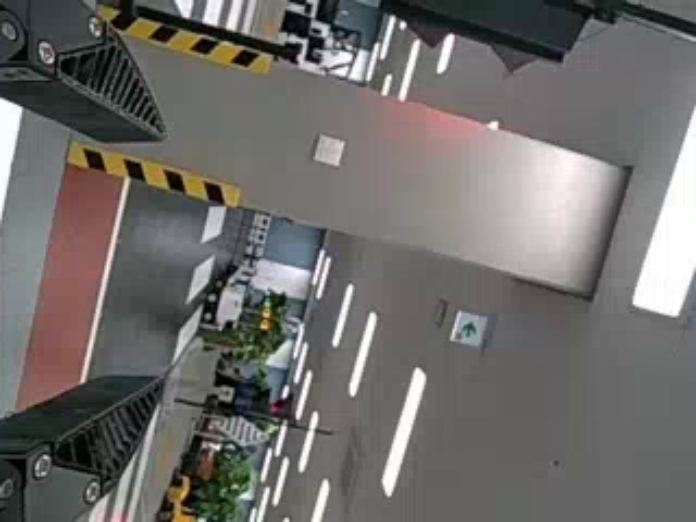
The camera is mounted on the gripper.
Question: The surface at (381, 164) and the surface at (523, 48): which is further from the camera?
Answer: The surface at (381, 164)

Question: Please identify which of the surface at (612, 122) and the surface at (148, 246) is nearest the camera.
Answer: The surface at (612, 122)

Question: Estimate how far from the lens the surface at (544, 225) is. Round it.
Answer: 242 centimetres

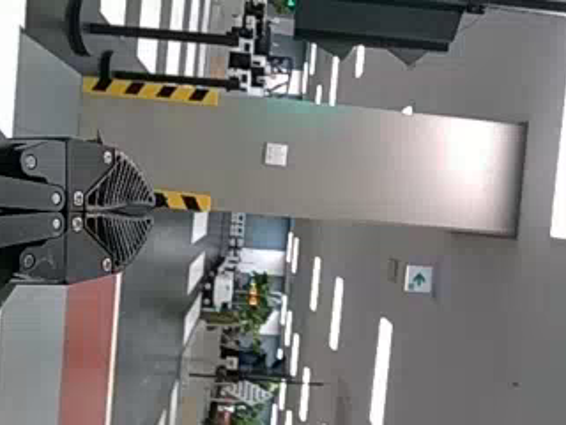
Question: The surface at (451, 146) and the surface at (188, 355): which is further from the camera?
Answer: The surface at (188, 355)

Question: Please identify which of the surface at (345, 22) and the surface at (144, 275) is nearest the camera.
Answer: The surface at (345, 22)

Question: Estimate how far from the lens the surface at (359, 268) is. Round it.
Answer: 574 centimetres

